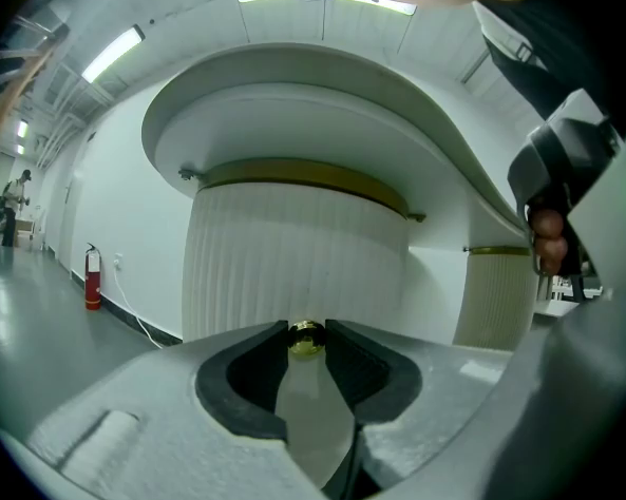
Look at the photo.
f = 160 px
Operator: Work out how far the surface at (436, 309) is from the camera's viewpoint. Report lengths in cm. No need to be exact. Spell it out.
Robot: sixty-five centimetres
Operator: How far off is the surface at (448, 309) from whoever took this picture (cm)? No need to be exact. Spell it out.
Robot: sixty-five centimetres
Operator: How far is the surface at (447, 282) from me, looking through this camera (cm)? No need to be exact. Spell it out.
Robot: sixty-six centimetres
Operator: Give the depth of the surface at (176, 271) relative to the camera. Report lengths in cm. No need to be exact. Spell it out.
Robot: sixty-six centimetres
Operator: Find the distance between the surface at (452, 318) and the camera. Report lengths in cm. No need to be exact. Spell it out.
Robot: sixty-five centimetres
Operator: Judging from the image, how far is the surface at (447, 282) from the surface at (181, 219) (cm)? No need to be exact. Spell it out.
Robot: one hundred thirty-nine centimetres
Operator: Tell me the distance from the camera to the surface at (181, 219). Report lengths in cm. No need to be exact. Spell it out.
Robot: sixty-seven centimetres
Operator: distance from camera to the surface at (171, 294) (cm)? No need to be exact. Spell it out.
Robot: sixty-five centimetres
